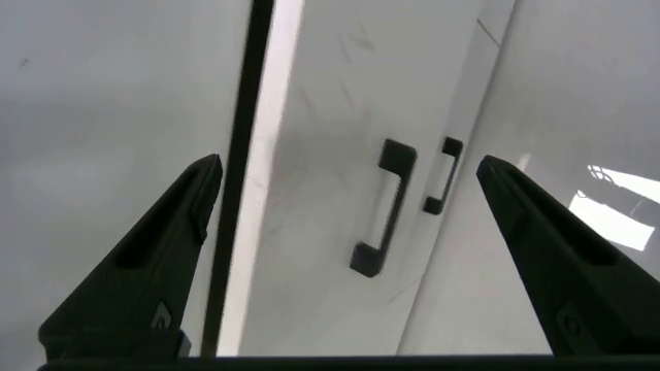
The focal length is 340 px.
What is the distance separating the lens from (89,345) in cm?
6.0

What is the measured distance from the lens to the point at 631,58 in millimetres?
461

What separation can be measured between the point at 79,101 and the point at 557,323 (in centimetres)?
18.5

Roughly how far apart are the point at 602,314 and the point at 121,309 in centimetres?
10.4

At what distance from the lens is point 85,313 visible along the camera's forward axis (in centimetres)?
6.7

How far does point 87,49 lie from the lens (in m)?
0.132

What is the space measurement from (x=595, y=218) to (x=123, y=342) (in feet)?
2.002

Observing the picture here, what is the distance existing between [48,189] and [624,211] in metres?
0.632

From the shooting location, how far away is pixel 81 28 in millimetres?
129

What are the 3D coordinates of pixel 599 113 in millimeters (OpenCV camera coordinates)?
(398, -111, 481)

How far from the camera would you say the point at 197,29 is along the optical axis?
0.521 feet

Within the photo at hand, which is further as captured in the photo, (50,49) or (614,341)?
(50,49)

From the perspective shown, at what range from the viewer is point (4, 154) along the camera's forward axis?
12.5cm

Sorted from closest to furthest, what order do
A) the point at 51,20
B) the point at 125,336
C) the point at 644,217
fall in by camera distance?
1. the point at 125,336
2. the point at 51,20
3. the point at 644,217

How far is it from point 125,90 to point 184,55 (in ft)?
0.104

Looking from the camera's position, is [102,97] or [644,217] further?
[644,217]

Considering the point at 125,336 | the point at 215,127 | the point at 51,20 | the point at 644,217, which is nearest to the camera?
the point at 125,336

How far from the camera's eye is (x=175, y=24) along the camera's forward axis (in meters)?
0.152

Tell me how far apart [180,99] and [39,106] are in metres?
0.055

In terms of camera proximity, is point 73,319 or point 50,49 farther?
point 50,49

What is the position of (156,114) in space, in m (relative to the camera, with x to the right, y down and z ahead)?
(-0.082, -0.036, 0.158)

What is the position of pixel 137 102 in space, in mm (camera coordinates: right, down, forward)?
(-86, -40, 151)

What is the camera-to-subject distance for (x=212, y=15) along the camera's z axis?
0.532 ft
